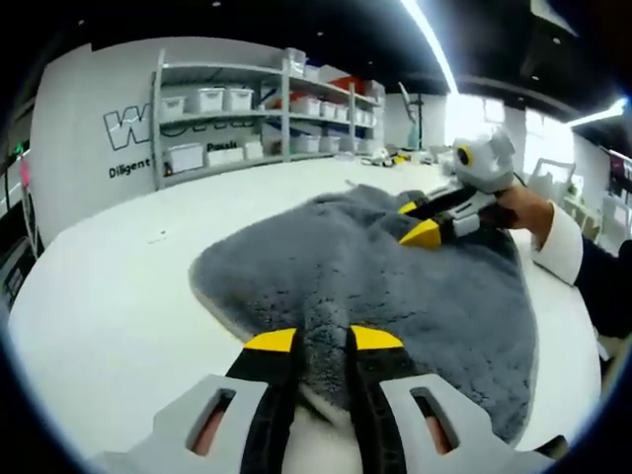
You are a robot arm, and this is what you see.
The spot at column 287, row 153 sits 238.1 cm from the camera.
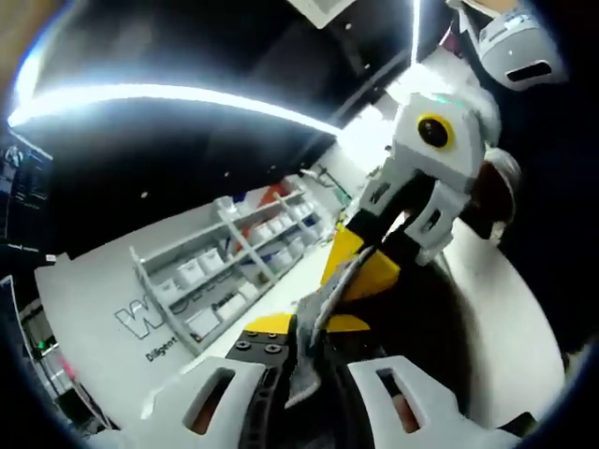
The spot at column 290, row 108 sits 328.3 cm from the camera.
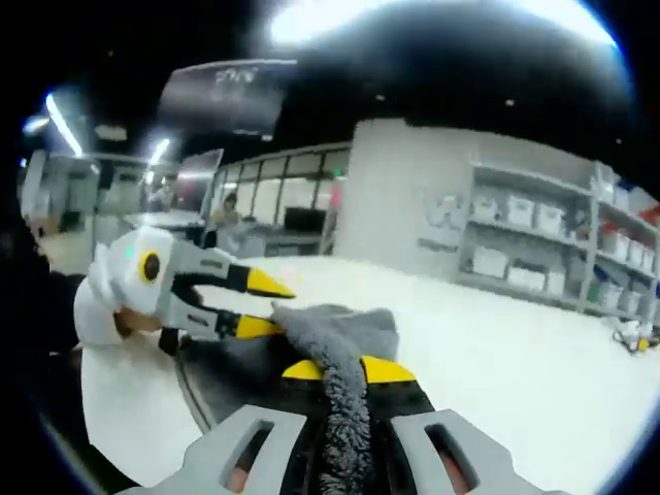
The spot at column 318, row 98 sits 267.9 cm from the camera.
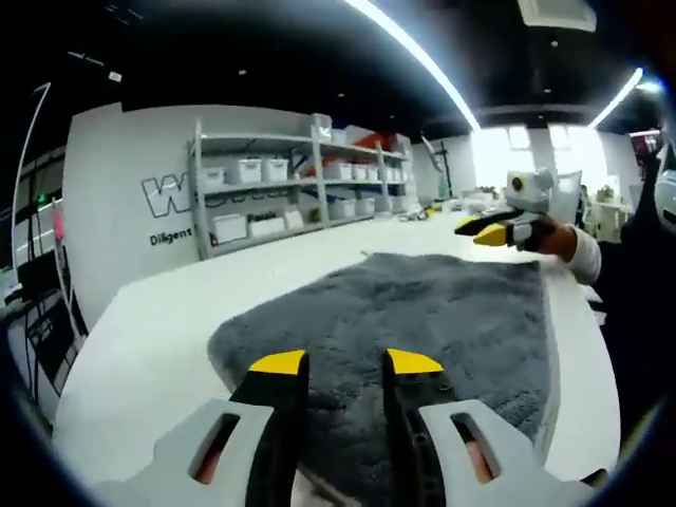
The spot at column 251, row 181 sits 205.3 cm from the camera.
